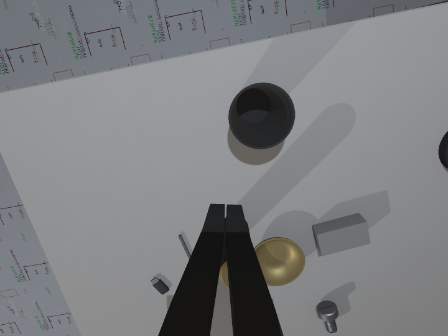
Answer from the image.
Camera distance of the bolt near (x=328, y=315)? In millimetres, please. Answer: 592 millimetres
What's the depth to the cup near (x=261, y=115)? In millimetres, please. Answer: 499 millimetres
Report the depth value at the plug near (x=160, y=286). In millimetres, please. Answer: 598 millimetres
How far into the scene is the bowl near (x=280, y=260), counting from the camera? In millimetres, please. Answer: 589 millimetres
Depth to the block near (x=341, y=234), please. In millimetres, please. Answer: 540 millimetres
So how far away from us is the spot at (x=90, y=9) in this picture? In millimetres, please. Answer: 1232 millimetres
